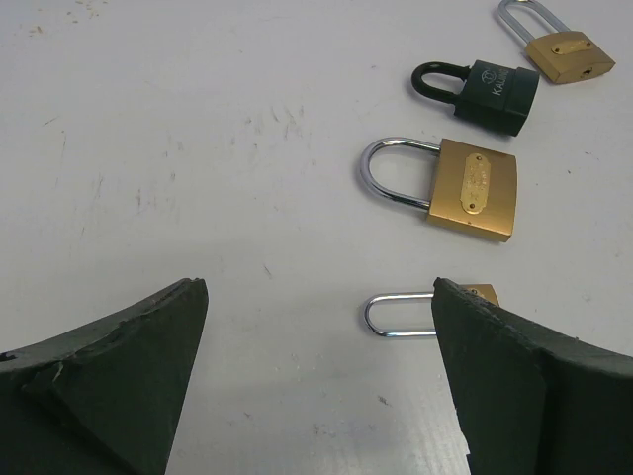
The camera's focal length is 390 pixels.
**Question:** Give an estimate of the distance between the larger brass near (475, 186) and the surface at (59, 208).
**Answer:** 25.6 centimeters.

